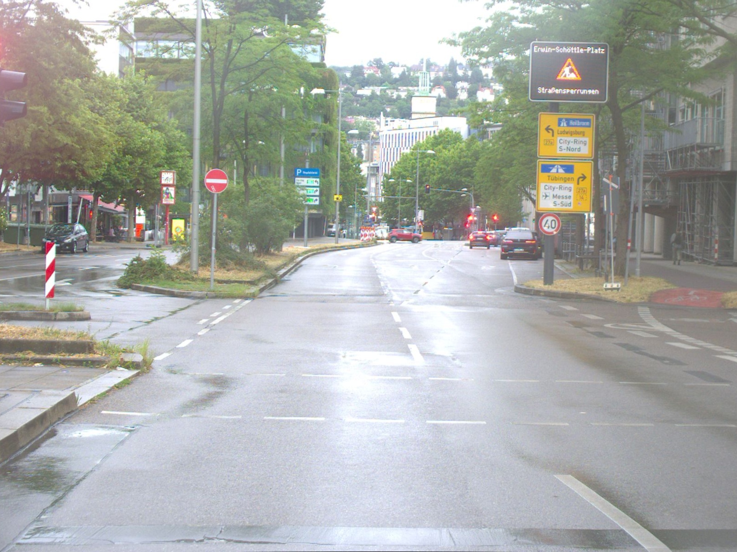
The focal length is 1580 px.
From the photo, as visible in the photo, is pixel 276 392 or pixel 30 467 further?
pixel 276 392

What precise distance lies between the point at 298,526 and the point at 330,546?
674 mm

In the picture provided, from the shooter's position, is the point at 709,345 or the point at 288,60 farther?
the point at 288,60

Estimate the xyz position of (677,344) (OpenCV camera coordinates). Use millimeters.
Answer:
(4881, 1077, 24910)

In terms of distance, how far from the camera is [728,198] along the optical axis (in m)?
74.2

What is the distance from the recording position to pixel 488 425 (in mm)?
13439

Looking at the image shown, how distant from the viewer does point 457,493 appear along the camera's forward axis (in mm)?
9835

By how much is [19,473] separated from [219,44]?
1598 inches

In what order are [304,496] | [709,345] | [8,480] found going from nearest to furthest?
1. [304,496]
2. [8,480]
3. [709,345]

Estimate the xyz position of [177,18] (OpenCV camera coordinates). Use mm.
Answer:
(-5679, -7632, 46940)

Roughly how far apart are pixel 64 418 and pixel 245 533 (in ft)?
15.2

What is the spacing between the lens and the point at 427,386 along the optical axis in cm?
1678

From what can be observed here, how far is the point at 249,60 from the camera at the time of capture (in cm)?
5205

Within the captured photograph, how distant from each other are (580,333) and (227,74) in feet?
82.3

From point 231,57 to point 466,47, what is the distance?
303 inches

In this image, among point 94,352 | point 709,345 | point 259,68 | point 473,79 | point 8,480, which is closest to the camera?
point 8,480

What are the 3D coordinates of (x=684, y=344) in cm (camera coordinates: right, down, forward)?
(499, 107, 2492)

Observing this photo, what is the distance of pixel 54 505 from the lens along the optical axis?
9.16 m

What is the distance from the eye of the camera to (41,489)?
385 inches

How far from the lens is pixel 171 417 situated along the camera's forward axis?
525 inches

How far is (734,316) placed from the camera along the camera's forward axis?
3332 centimetres

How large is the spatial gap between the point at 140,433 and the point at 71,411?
89 cm

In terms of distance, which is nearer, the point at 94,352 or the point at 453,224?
the point at 94,352
